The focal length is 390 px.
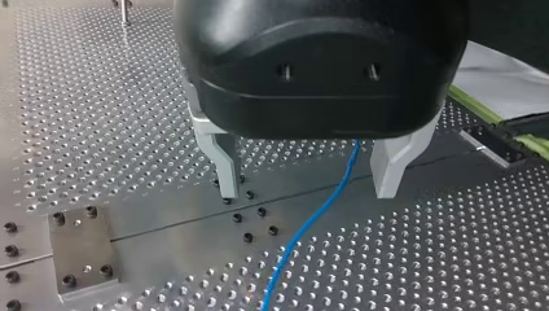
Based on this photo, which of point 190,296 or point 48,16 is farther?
point 48,16

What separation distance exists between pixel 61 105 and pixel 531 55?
103.9 centimetres

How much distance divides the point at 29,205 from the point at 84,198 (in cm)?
5.2

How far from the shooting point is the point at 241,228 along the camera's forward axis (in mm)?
430

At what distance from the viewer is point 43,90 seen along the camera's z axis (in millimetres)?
575

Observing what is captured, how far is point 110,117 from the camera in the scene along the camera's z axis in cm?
55.1

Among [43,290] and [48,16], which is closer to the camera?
[43,290]

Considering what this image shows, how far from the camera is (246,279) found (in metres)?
0.380

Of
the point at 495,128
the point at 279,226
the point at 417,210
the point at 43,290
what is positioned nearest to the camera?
the point at 43,290

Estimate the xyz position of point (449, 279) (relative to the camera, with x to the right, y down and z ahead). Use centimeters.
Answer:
(18.2, 11.9, 42.1)

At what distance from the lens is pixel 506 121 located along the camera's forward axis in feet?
2.417

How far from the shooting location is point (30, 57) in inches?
25.25

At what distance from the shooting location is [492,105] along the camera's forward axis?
0.786m

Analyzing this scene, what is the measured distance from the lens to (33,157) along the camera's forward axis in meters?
0.465

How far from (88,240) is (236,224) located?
146 millimetres

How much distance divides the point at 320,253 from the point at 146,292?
0.177 metres

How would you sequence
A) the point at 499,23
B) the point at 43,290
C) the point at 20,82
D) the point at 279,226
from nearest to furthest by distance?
the point at 43,290 → the point at 279,226 → the point at 20,82 → the point at 499,23

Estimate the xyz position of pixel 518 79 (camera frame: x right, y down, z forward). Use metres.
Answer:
(0.559, -0.205, 0.921)

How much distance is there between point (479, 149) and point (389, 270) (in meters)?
0.338

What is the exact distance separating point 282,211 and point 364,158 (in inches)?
6.94

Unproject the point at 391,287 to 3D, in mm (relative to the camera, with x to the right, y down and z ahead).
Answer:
(114, 121, 401)

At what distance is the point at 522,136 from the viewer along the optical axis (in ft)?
2.292
